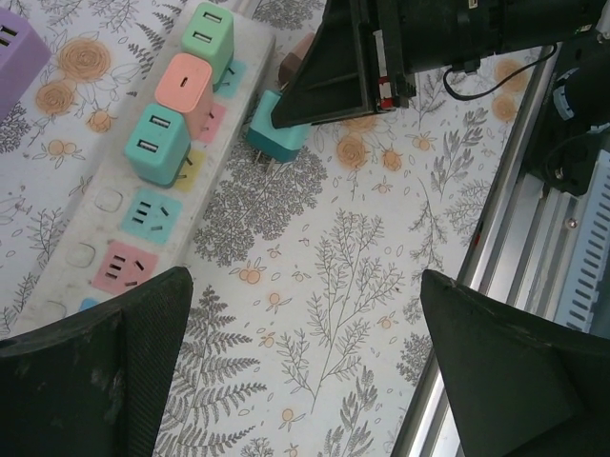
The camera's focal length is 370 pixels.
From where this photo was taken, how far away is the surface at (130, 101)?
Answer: Around 30.9 cm.
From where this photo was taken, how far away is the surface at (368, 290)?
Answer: Around 31.6 cm.
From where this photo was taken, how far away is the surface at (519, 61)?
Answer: Around 39.6 cm.
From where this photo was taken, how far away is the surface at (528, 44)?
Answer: Around 21.8 cm.
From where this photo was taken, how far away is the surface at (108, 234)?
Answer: Around 25.8 cm.
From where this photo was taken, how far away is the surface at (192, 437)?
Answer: Around 27.0 cm.
